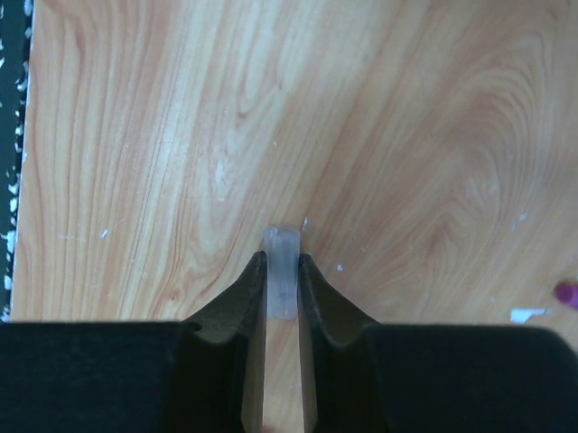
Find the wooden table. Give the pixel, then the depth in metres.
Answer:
[407, 135], 0.131 metres

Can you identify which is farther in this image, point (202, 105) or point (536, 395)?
point (202, 105)

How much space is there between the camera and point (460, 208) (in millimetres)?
140

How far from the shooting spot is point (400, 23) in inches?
4.66

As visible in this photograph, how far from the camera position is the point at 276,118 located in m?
0.131

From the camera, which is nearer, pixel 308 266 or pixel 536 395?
pixel 536 395

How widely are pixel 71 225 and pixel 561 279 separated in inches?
8.36

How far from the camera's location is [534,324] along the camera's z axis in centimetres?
15.8

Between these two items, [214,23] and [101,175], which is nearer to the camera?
[214,23]

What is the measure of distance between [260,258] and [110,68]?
9.0cm

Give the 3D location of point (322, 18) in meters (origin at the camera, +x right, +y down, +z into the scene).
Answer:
(0.012, -0.067, 0.119)

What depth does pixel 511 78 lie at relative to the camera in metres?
0.123

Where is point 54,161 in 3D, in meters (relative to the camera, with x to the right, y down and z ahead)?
(-0.094, -0.021, 0.141)

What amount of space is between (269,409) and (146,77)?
169 millimetres

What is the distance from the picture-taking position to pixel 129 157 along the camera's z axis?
139 mm

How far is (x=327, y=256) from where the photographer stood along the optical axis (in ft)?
0.494

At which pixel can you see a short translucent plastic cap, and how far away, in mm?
(281, 242), 148 mm

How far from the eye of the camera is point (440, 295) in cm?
15.5

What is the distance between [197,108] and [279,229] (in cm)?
5.7
